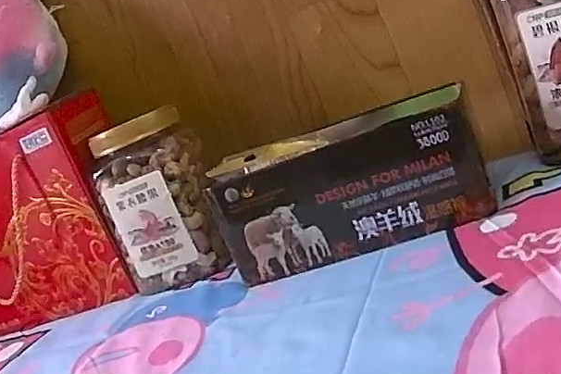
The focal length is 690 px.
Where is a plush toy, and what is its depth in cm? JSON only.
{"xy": [0, 39], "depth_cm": 60.1}
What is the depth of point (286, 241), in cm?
51.0
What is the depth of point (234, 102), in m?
0.693
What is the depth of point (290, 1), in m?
0.641
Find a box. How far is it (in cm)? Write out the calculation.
Location: (401, 172)
Edges: (222, 227), (476, 148)
Apparent size = sqrt((476 - 222)**2 + (227 - 148)**2) = 266 px
Actual size ~ 19.6 cm
Depth = focal length * actual size / apparent size = 690 * 19.6 / 266 = 50.8 cm
